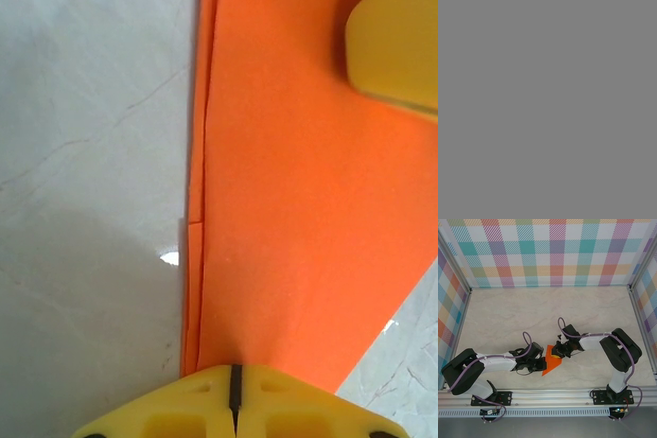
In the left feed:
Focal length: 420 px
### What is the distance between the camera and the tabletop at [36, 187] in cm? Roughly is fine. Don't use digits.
six centimetres

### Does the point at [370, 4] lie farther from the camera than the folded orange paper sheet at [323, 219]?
no

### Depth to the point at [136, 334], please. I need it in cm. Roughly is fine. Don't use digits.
eight centimetres

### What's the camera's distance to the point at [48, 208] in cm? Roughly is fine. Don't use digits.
six centimetres

